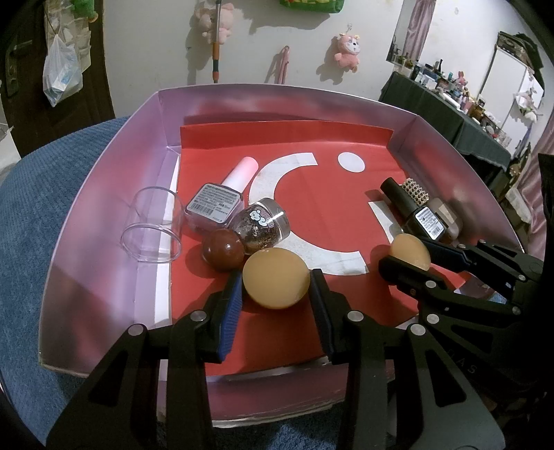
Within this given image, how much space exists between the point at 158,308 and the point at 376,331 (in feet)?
0.386

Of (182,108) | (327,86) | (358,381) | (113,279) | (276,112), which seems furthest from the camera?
(327,86)

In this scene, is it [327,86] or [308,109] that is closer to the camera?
[308,109]

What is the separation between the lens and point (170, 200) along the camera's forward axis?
16.0cm

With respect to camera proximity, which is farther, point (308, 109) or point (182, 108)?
point (308, 109)

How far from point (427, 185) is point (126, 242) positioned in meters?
0.312

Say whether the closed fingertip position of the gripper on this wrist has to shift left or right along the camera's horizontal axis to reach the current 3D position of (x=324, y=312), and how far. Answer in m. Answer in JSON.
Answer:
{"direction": "right", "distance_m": 0.021}

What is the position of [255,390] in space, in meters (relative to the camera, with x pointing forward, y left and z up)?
(0.088, 0.011, -0.091)

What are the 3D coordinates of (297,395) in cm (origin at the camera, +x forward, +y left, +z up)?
(8.8, -1.2, -9.6)

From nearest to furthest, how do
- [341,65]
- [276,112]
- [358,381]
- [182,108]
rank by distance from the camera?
[358,381], [182,108], [276,112], [341,65]

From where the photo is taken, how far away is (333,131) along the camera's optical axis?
0.223 m

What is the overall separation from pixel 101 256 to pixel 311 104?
22.1 cm

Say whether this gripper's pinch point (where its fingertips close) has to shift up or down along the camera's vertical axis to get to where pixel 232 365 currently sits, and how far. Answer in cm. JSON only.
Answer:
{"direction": "down", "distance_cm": 4.3}

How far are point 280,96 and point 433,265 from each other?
216mm

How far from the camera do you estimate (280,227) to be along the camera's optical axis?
0.134 metres

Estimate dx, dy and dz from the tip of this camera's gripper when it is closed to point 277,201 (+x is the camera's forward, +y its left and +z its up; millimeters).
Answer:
(44, -2, 51)

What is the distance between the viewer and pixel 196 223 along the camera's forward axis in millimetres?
136

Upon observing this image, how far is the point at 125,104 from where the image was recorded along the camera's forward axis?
0.943 meters

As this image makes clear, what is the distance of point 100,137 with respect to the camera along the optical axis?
0.211m

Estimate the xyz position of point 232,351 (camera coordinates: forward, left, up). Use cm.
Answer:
(10.0, 2.3, -7.2)

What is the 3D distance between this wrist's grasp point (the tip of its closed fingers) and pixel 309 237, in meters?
0.043

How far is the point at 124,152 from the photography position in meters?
0.114

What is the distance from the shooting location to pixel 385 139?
24.0cm

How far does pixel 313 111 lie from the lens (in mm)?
203

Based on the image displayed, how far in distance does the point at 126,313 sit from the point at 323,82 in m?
1.438

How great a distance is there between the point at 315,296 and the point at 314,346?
0.038 m

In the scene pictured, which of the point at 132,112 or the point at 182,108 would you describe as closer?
the point at 182,108
